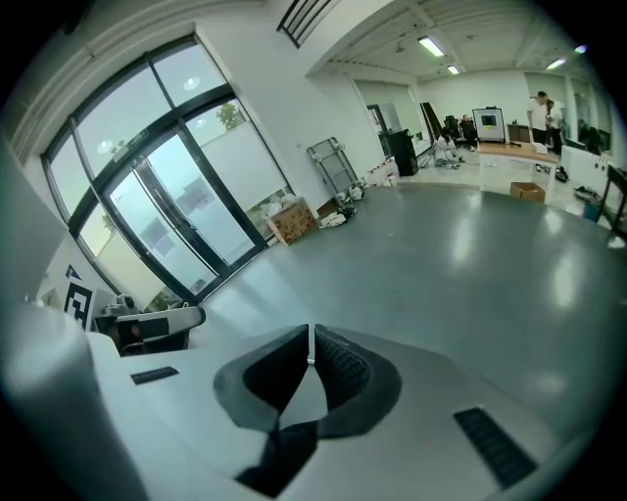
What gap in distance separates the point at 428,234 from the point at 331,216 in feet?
4.033

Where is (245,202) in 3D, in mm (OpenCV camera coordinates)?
(-1039, -801, 2118)

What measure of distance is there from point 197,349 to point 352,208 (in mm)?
2677

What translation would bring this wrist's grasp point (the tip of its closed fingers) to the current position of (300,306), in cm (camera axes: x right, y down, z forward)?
(-9.3, 38.3, 106.5)

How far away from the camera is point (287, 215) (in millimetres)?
2035

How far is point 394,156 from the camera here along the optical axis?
2862 mm

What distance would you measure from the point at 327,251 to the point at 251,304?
1001mm

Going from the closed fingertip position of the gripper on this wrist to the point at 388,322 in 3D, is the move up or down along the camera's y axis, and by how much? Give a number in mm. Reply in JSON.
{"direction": "down", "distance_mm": 348}

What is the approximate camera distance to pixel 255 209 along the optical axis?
7.319ft

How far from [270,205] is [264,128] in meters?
1.153

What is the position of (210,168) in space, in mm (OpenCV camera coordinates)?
(-1436, -1194, 1672)

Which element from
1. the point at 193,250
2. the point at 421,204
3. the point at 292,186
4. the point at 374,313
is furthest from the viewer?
the point at 292,186

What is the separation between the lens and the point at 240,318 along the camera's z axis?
137.3 cm

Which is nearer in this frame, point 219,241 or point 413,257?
point 413,257

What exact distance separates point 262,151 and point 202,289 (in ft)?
7.906

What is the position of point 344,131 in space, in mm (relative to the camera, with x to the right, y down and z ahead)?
(585, -2245, 2240)

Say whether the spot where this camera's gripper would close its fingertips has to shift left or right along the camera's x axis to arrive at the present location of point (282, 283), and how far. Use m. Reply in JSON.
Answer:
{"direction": "left", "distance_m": 0.306}

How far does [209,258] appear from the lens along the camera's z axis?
201.0 cm

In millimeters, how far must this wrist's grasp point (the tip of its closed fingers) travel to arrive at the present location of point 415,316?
895

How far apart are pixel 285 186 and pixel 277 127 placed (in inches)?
36.57

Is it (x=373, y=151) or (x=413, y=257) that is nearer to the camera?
(x=413, y=257)

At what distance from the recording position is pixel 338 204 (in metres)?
2.512

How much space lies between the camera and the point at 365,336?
766 millimetres

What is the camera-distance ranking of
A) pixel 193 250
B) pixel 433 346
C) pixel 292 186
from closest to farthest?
pixel 433 346
pixel 193 250
pixel 292 186

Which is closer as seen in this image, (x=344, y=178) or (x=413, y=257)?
(x=413, y=257)

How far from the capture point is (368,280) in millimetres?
1065

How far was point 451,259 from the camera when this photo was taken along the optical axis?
82.3cm
